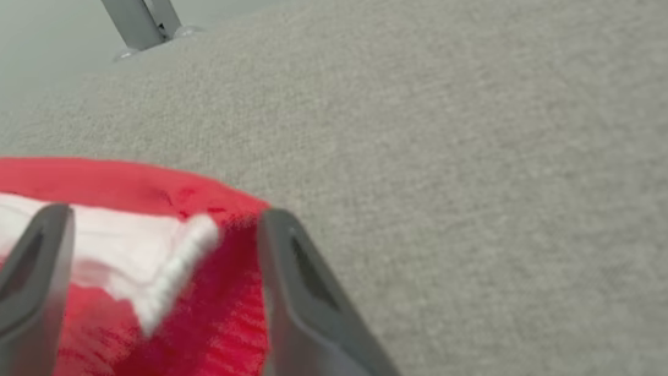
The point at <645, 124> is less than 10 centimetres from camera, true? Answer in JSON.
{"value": false}

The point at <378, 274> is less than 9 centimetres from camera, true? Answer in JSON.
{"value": false}

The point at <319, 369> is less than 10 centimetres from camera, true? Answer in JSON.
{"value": true}

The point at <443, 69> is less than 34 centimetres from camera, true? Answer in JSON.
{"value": true}

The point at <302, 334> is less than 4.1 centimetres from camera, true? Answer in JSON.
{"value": false}

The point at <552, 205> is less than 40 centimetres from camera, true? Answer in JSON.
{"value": true}

